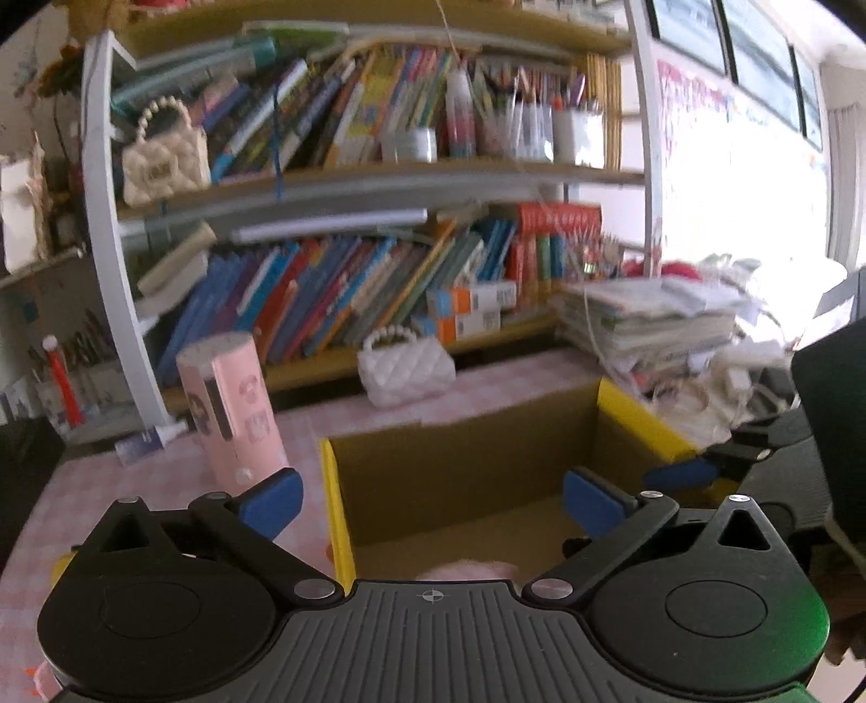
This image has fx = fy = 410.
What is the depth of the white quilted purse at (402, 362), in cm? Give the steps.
Physical size ≈ 12.9 cm
Edges: (358, 376), (446, 350)
Size in pixels = sqrt((446 - 358)^2 + (376 - 350)^2) = 92 px
Distance from the camera = focal length * physical size / size in pixels = 410 * 12.9 / 92 = 57.5 cm
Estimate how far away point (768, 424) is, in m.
0.160
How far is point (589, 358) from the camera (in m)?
0.652
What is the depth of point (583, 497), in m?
0.119
